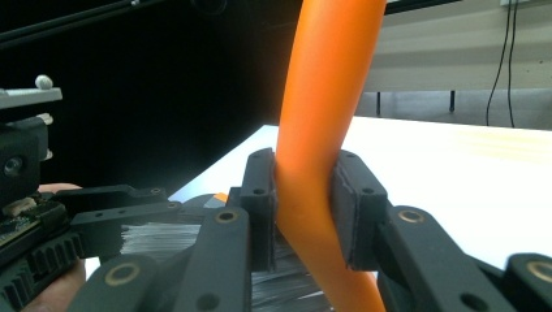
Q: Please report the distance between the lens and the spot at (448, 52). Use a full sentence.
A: The estimated depth of the spot at (448, 52) from the camera is 120.1cm.
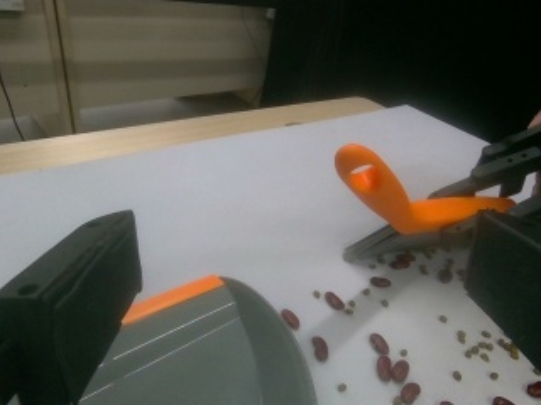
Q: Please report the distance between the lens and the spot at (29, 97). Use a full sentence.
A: The estimated depth of the spot at (29, 97) from the camera is 121.6cm.
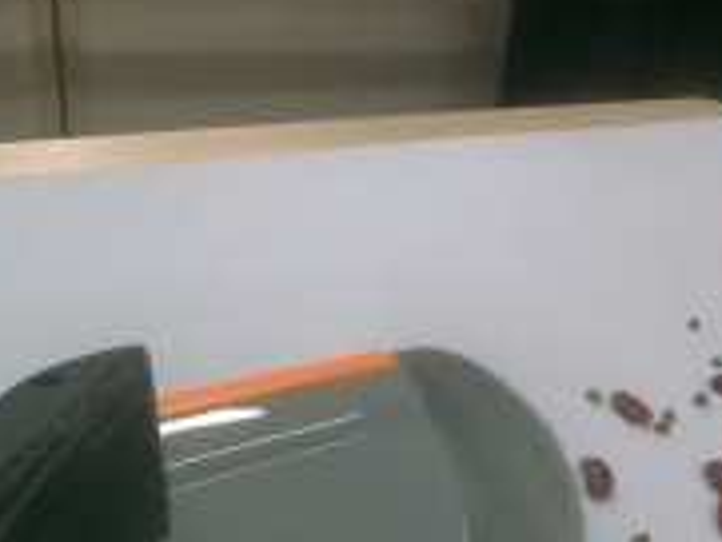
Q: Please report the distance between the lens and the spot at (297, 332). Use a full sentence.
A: The estimated depth of the spot at (297, 332) from the camera is 31.0cm.
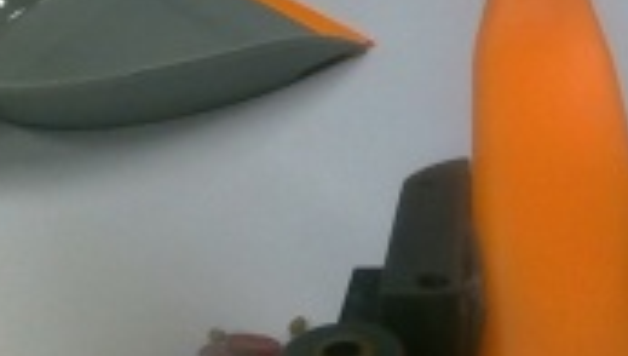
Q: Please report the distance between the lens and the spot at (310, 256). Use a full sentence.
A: The estimated depth of the spot at (310, 256) from the camera is 23.9cm.
